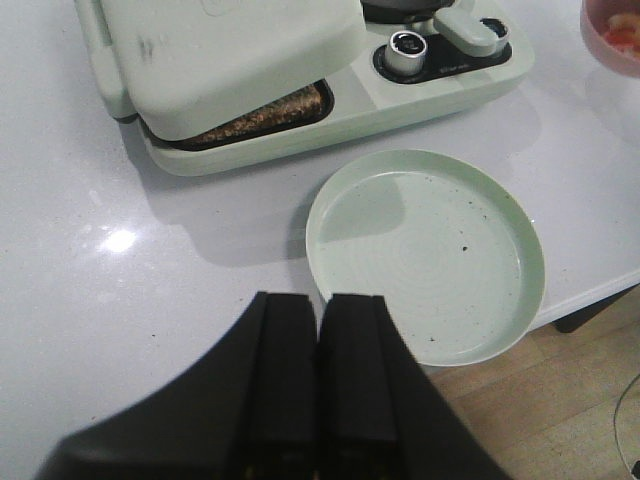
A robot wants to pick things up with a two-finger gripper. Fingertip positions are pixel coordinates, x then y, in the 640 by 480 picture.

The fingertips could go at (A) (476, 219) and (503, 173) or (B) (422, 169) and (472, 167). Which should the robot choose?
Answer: A

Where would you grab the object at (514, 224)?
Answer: [[316, 180], [351, 201]]

